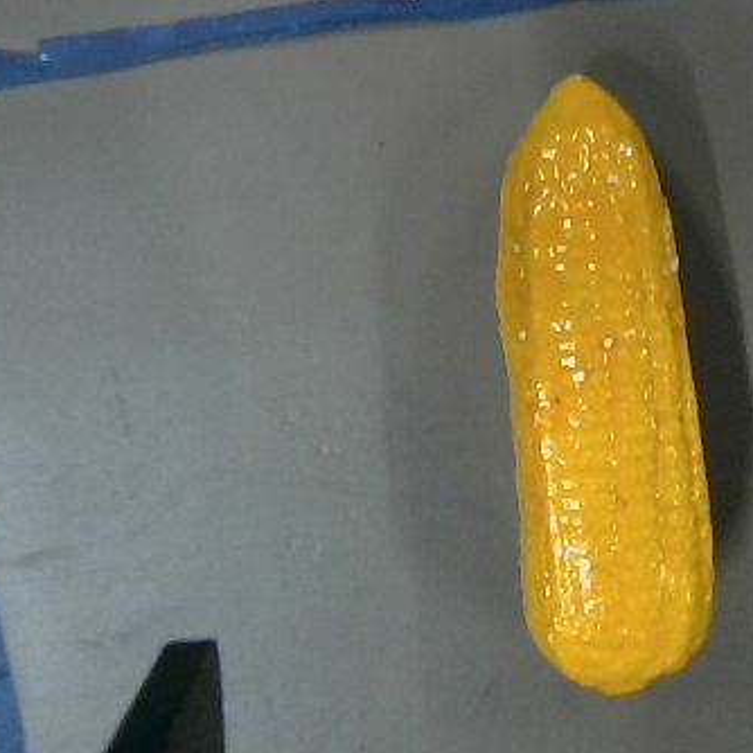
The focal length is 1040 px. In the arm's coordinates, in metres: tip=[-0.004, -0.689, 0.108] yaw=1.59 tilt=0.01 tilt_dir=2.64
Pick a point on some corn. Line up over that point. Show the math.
Corn: pixel (616, 573)
Going straight down, the gripper lands at: (493, 492)
Offset right in the image ≈ 0.024 m
Offset up in the image ≈ -0.007 m
Image right, in the arm's axes = (cos(yaw), sin(yaw)) = (cos(1.59), sin(1.59)) = (-0.019, 1.000)
Image up, in the arm's axes = (-sin(yaw), cos(yaw)) = (-1.000, -0.019)
Move = offset right · image right + offset up · image up = 0.024 · (-0.019, 1.000) + (-0.007) · (-1.000, -0.019) = (0.007, 0.024) m
Target = tip + move = (-0.004, -0.689) + (0.007, 0.024) = (0.003, -0.665) m
Length of the move = √(0.007² + 0.024²) = 0.025 m
Lined up before moving (within 0.02 m)? 0.025 ≥ 0.02, so no
